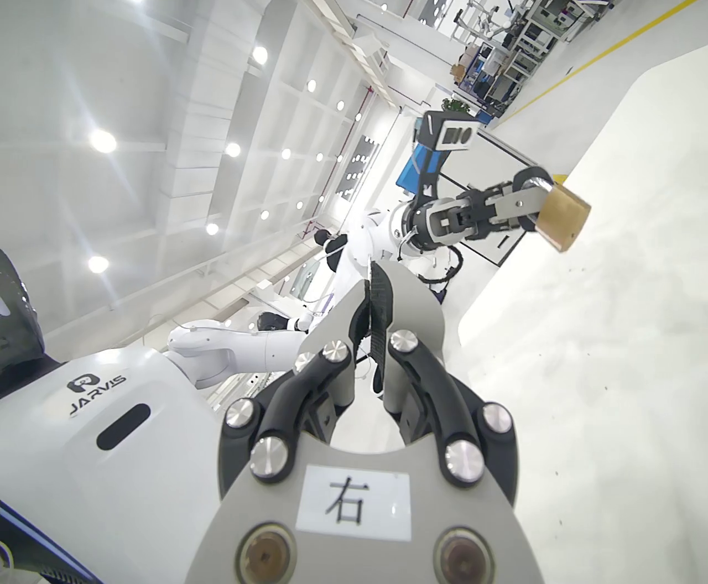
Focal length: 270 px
Q1. From this vantage point, how far off is the spot at (348, 182)?
Options: 16.27 m | 10.09 m | 26.24 m | 6.26 m
A1. 6.26 m

Q2. At what distance from the camera does the spot at (595, 90) appear?
Options: 1.35 m | 3.68 m | 2.23 m
A2. 2.23 m

Q3. Estimate the distance from the camera to the spot at (271, 77).
Options: 7.67 m | 1.79 m | 15.89 m | 3.70 m
A3. 3.70 m

Q4. depth check: the spot at (656, 233) beyond the spot at (538, 556)?
Options: No | Yes
A4. Yes

Q5. Is the spot at (513, 93) at a shallower depth than the spot at (604, 32)?
Options: No | Yes
A5. No

Q6. Between the spot at (604, 32) and the spot at (538, 556), how far is it?
Options: 4.56 m | 14.28 m | 8.07 m | 25.28 m
A6. 4.56 m

